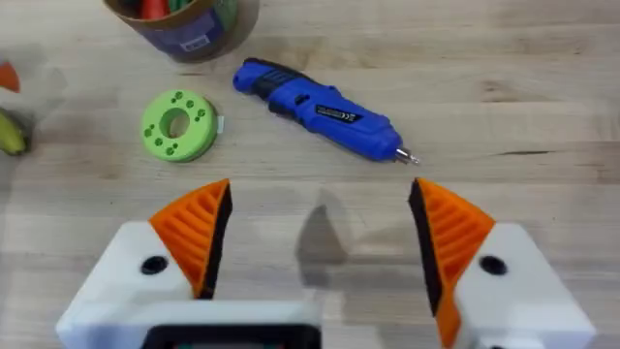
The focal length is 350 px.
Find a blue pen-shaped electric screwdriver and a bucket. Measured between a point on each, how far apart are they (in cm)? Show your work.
Blue pen-shaped electric screwdriver: pixel (311, 102), depth ≈ 36.4 cm
Bucket: pixel (188, 34), depth ≈ 39.0 cm
Offset in the image plane ≈ 15.7 cm
Depth offset = 39.0 - 36.4 = 2.6 cm
Distance = √(offset in the image plane² + depth offset²) = √(15.7² + 2.6²) = 15.9 cm
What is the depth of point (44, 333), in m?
0.409
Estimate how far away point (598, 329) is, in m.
0.342
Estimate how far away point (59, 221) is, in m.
0.434
